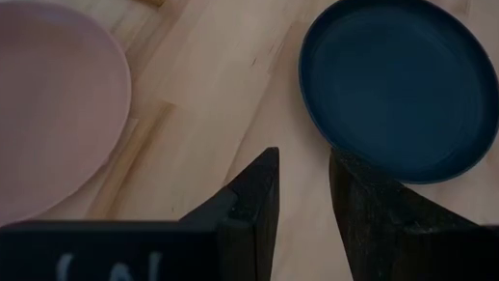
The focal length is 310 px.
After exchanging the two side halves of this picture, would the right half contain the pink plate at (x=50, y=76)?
Yes.
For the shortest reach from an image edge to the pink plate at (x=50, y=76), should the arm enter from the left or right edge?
Left.
